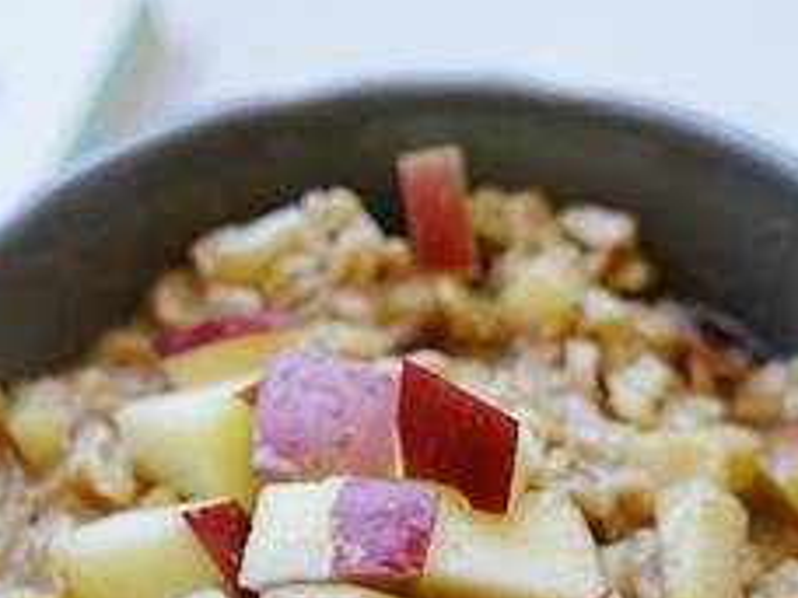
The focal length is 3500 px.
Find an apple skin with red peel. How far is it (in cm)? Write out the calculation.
Location: (456, 438)
Opposite edges: (400, 368), (509, 508)
Size in pixels = √((509 − 400)² + (508 − 368)²) = 177 px
Actual size ≈ 1.7 cm
Depth = focal length × actual size / size in pixels = 3500 × 1.7 / 177 = 33.6 cm
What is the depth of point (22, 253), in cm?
35.3
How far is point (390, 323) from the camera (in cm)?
35.7
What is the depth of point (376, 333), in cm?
35.4
